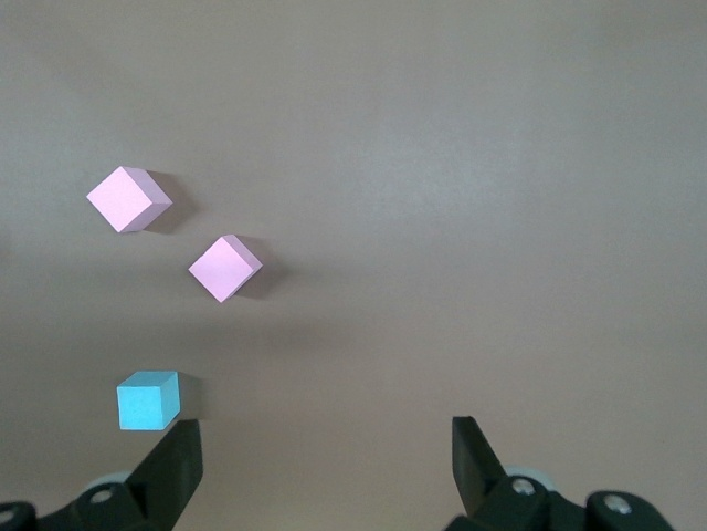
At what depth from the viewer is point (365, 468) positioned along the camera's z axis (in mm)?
644

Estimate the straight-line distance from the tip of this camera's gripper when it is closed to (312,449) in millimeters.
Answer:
525

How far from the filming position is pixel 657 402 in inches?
24.62

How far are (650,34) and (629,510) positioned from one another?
0.662m

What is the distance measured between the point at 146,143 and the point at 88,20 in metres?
0.167

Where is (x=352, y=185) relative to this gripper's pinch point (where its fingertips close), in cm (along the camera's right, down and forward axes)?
(0.6, -17.1, 41.8)

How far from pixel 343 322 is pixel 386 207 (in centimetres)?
17.3

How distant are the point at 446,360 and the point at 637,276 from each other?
293 millimetres

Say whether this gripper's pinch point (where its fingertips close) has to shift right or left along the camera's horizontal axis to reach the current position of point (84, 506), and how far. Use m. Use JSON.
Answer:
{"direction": "left", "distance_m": 0.053}

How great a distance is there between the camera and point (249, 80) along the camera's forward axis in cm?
56.2

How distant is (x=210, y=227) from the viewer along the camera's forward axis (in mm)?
592

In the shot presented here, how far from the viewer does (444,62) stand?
557 mm

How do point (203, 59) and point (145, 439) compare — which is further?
point (145, 439)

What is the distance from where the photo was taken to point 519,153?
1.882 ft

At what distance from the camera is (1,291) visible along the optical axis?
0.608 m

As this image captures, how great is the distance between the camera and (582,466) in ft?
2.103

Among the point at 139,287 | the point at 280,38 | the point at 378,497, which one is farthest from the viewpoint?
the point at 378,497

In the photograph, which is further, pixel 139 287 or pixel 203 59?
pixel 139 287

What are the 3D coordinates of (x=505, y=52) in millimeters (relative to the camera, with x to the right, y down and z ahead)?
(195, -280, 554)

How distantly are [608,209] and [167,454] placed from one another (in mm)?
625

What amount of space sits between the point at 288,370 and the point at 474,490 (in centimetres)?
52.3

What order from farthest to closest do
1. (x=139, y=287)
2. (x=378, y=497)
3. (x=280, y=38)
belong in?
(x=378, y=497), (x=139, y=287), (x=280, y=38)

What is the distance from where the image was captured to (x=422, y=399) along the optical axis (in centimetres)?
62.7

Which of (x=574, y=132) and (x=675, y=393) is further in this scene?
(x=675, y=393)

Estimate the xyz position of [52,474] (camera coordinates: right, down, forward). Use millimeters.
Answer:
(-466, 317, 650)

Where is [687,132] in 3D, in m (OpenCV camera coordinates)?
(0.444, -0.181, 0.567)

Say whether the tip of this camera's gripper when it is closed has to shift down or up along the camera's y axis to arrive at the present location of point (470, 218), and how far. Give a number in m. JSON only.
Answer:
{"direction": "up", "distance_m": 0.127}
